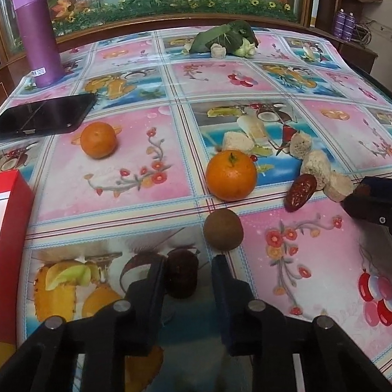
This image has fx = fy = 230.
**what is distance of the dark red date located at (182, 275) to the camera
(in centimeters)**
11.3

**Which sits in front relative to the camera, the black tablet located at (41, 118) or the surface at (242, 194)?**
surface at (242, 194)

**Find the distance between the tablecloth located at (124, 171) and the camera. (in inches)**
6.9

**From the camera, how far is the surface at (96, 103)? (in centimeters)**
25.1

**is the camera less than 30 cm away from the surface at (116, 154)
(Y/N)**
Y.

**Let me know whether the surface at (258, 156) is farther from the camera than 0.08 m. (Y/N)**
Y.

